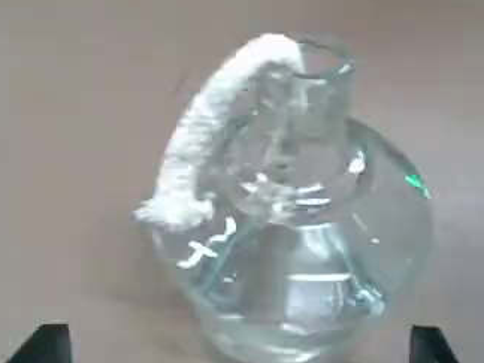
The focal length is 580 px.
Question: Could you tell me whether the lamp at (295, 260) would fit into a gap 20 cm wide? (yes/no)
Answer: Yes

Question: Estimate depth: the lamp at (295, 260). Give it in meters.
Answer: 0.160 m or so.

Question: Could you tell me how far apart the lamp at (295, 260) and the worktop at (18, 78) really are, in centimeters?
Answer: Approximately 18.9 cm.

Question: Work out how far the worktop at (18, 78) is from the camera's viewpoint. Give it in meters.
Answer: Approximately 0.281 m.

